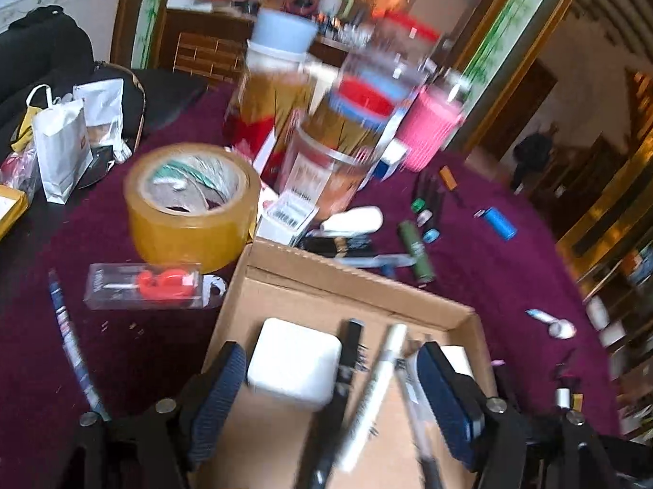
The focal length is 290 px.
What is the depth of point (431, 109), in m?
0.39
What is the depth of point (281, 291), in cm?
22.0
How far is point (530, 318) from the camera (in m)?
0.35
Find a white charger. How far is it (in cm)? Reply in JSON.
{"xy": [293, 369], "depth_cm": 15.9}
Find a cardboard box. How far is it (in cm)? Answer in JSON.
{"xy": [357, 280], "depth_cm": 21.5}
